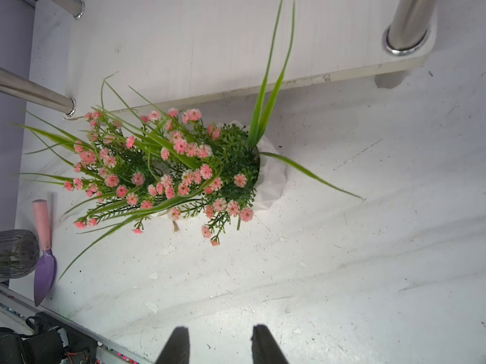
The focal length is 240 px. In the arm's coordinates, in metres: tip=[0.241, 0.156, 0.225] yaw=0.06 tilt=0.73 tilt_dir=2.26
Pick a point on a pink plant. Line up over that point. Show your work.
Pink plant: pixel (239, 179)
Where the gripper would land: (301, 269)
Gap right in the image ≈ -0.026 m
Gap up in the image ≈ 0.080 m
Image right, in the arm's axes = (cos(yaw), sin(yaw)) = (cos(0.06), sin(0.06)) = (0.998, 0.060)
Image up, in the arm's axes = (-sin(yaw), cos(yaw)) = (-0.060, 0.998)
Move = gap right × image right + gap up × image up = -0.026 × (0.998, 0.060) + 0.080 × (-0.060, 0.998) = (-0.031, 0.078) m
Goal = tip + move = (0.241, 0.156) + (-0.031, 0.078) = (0.210, 0.234) m
Length of the move = √((-0.031)² + 0.078²) = 0.084 m
Lined up already (within 0.02 m)? 0.084 ≥ 0.02, so no
